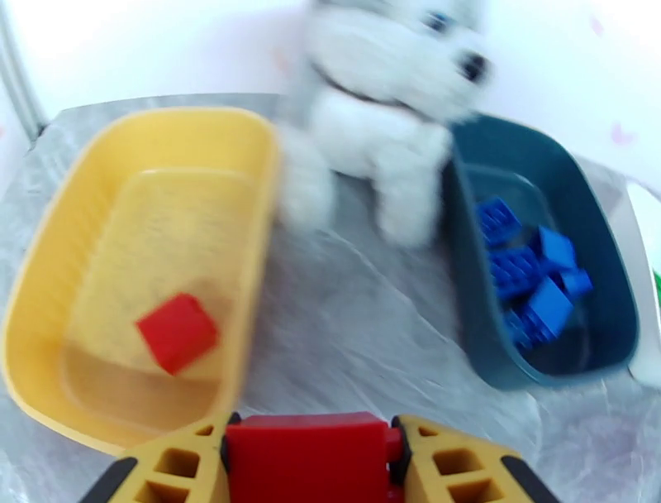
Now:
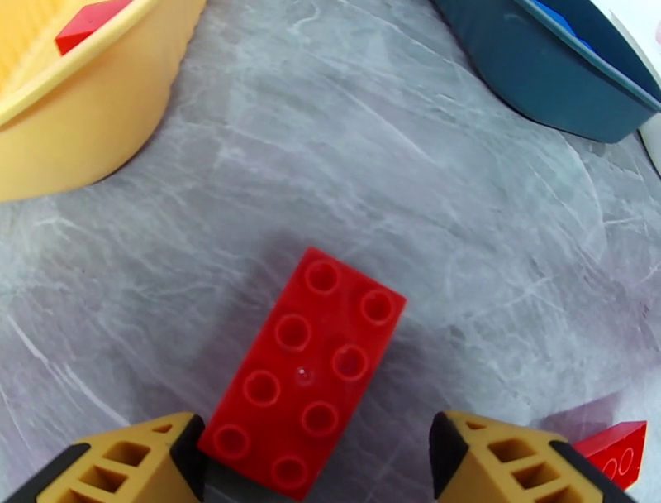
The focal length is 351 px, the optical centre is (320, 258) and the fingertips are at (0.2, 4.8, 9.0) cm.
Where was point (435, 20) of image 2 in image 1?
[446, 279]
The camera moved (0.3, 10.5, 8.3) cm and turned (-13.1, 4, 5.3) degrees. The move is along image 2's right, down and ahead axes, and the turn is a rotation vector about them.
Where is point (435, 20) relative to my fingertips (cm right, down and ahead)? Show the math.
Match in image 1: (446, 279)
Lens distortion: too large to triangulate
Depth ≈ 17.6 cm
Right of the camera ≈ 7.5 cm
Down from the camera ≈ -15.6 cm
Offset = (right, down, depth) − fingertips = (7.5, -15.6, 17.6) − (0.2, 4.8, 9.0) = (7.3, -20.4, 8.6) cm
Is that point where the fingertips would close? no
